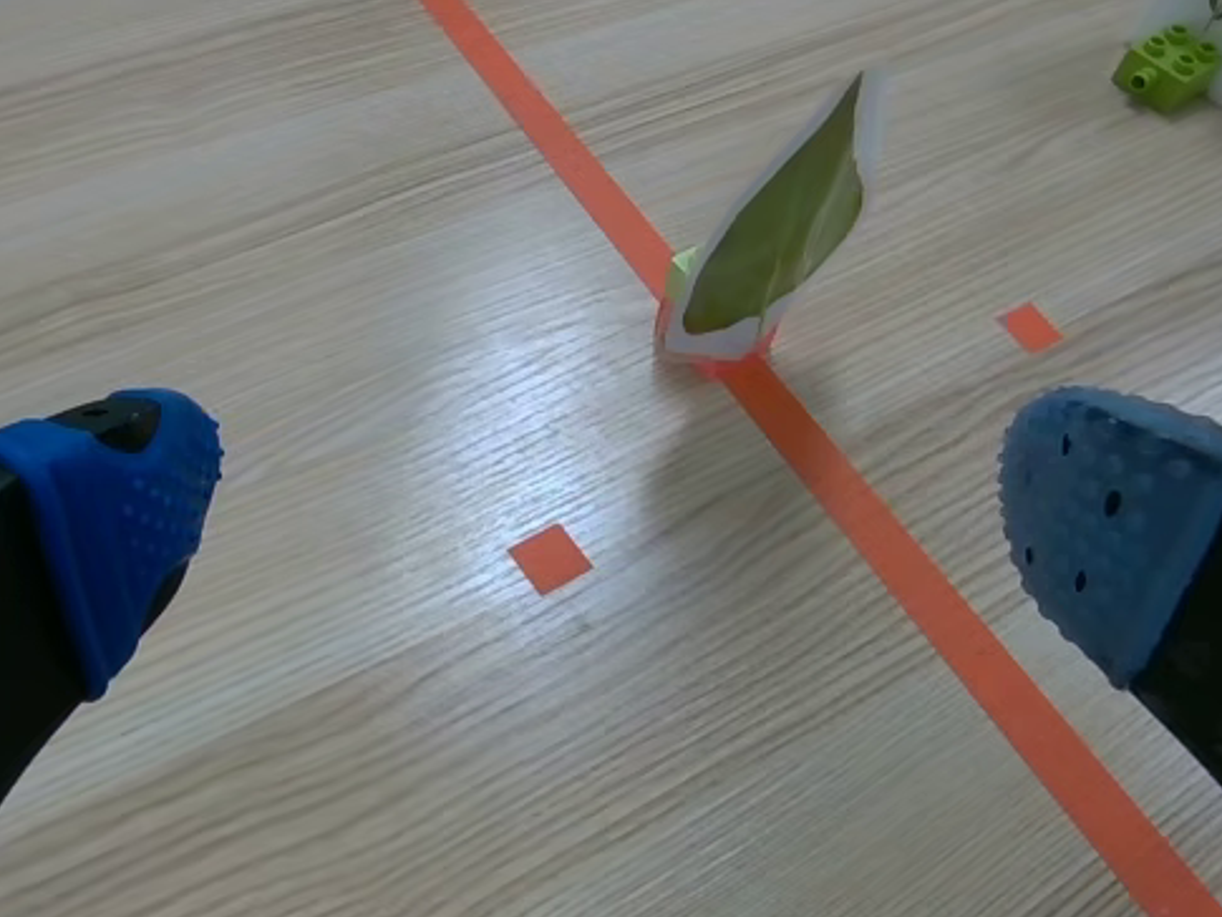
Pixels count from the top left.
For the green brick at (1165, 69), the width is 0.038 m.
